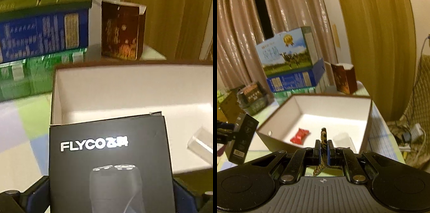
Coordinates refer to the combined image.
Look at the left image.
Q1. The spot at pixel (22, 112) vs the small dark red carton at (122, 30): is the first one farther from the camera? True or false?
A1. false

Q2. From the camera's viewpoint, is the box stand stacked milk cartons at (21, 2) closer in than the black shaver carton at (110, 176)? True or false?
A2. false

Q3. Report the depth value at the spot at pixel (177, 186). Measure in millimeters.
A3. 114 millimeters

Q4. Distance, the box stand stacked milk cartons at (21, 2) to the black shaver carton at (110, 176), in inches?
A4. 15.2 inches

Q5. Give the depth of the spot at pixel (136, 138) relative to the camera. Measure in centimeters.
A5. 12.4 centimeters

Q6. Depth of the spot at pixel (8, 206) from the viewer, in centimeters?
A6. 8.2 centimeters

